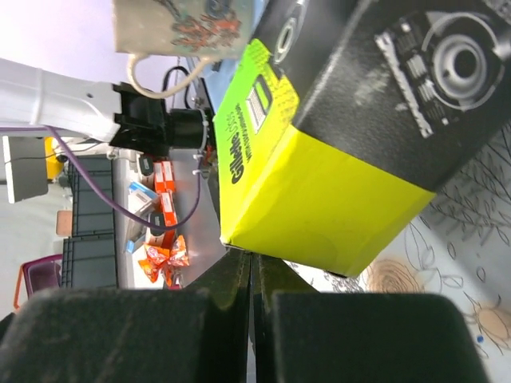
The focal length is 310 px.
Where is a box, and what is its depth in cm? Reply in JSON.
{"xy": [341, 132], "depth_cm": 8.4}
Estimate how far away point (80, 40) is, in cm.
61.7
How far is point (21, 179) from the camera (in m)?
0.898
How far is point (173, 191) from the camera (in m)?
0.820
